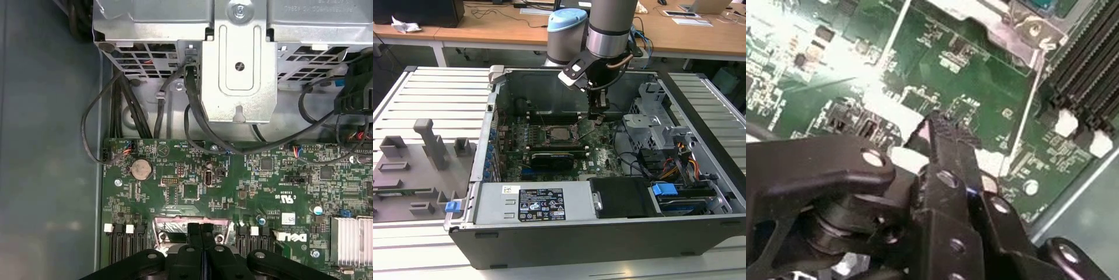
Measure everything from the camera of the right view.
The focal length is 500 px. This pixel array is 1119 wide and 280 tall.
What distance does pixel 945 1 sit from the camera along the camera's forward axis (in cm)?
19.1

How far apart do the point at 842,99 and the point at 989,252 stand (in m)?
0.131

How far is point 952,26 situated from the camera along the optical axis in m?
0.210

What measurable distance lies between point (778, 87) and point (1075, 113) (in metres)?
0.130

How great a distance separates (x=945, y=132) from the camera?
0.510 feet

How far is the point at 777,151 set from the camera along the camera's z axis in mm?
98

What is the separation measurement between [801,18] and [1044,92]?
0.109m

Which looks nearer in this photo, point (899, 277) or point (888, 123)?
point (899, 277)

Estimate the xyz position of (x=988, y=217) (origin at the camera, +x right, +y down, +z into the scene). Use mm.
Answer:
(14, 19, 123)

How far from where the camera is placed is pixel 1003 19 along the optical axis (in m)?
0.201

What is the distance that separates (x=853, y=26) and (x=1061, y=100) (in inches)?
3.63

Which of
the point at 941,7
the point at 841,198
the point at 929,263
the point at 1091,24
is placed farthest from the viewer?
the point at 1091,24

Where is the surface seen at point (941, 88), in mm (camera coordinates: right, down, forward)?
(4, -22, 222)

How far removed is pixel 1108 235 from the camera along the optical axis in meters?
0.215

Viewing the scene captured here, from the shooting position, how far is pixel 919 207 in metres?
0.108

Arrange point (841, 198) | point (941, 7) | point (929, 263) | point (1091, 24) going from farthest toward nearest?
point (1091, 24), point (941, 7), point (841, 198), point (929, 263)

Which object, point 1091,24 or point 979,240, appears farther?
point 1091,24

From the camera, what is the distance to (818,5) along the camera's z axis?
0.202m

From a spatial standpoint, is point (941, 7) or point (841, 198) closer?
point (841, 198)

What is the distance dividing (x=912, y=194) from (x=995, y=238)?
2.3cm

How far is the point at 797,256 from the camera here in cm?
10.0

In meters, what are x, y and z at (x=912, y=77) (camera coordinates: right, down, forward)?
(-0.009, -0.027, 0.219)
